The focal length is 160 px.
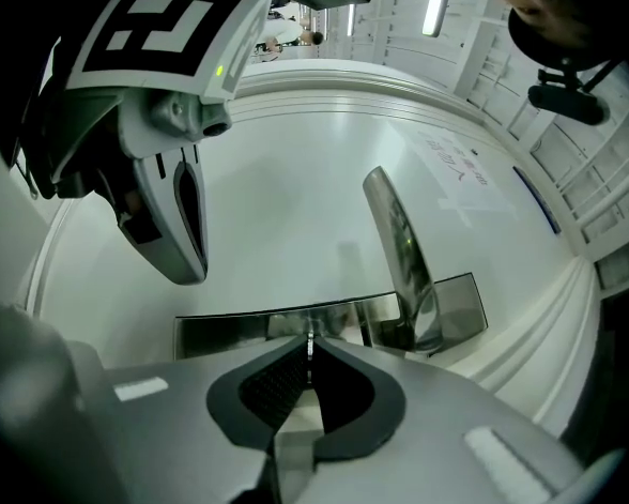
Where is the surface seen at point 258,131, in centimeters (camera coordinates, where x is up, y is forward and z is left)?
(25.7, 29.0, 11.9)

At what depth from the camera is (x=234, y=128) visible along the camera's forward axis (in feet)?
0.992

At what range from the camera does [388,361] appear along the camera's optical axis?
0.063 m

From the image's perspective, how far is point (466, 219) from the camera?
19.0cm

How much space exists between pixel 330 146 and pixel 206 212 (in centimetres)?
22.5

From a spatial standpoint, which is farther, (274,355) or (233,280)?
(233,280)

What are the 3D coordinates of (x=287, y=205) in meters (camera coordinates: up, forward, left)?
(0.056, 0.193, 0.033)

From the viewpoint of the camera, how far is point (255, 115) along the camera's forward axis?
33.7cm

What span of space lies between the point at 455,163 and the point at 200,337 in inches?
20.26

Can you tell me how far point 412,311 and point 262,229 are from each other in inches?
6.38

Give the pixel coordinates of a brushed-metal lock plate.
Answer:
(235, 329)

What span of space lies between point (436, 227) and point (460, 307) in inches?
4.14

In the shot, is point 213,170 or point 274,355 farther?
point 213,170

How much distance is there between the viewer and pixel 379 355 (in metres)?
0.069

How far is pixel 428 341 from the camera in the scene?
0.074 m

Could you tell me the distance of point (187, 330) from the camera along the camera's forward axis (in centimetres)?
12.6

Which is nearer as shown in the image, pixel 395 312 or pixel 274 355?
pixel 274 355

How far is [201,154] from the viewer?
0.847 ft
